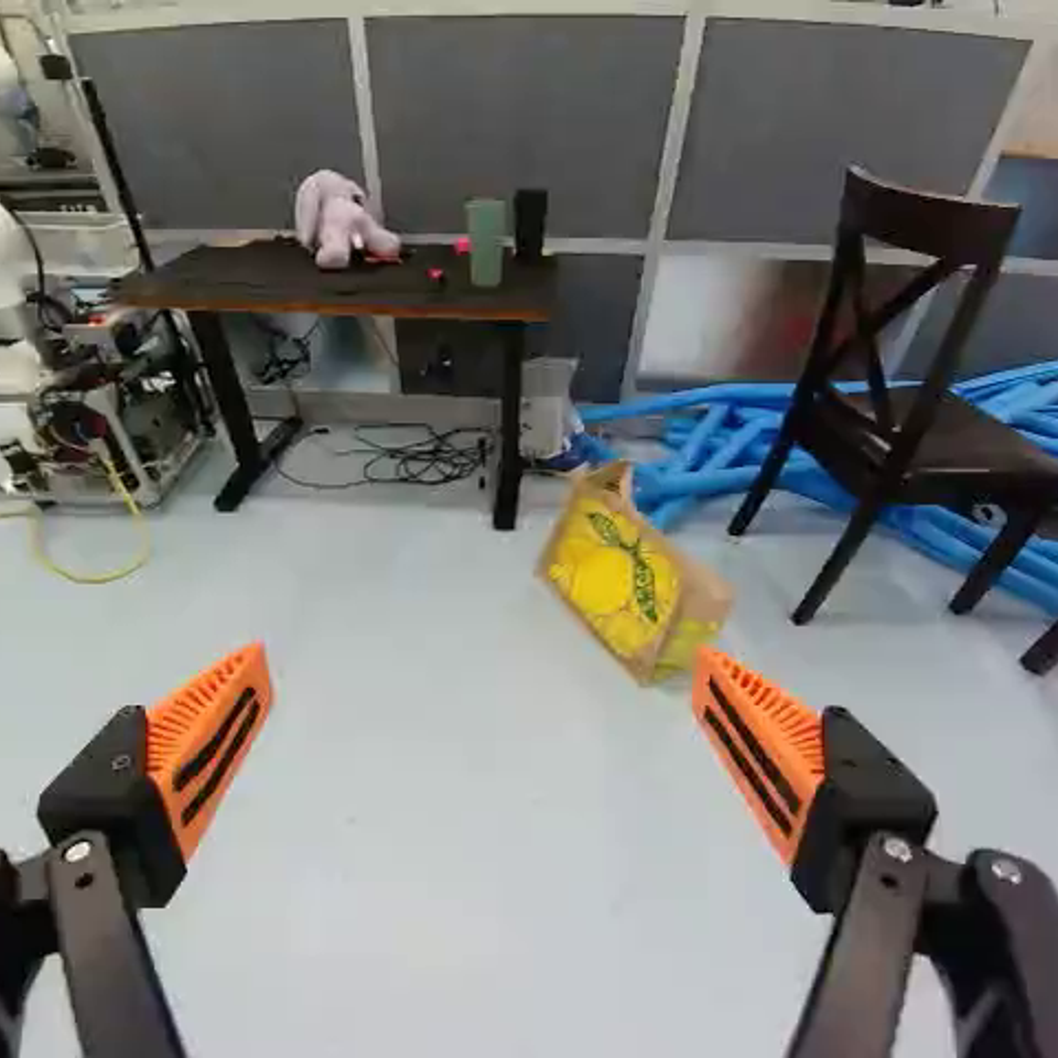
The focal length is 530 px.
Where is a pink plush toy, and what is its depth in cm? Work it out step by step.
Location: (340, 214)
Endpoints: (307, 250), (367, 206)
Span in pixels = √((367 - 307)² + (250 - 206)²) = 74 px
True span ≈ 20.1 cm
Depth = focal length × true span / span in pixels = 530 × 20.1 / 74 = 144.0 cm
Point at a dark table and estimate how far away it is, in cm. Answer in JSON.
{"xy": [338, 283], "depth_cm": 126.4}
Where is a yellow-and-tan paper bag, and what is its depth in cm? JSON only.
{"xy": [633, 578], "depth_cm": 116.4}
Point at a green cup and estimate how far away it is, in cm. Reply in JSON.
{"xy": [488, 241], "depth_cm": 117.4}
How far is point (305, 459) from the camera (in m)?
1.854
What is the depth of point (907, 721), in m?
1.092
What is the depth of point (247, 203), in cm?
155.5
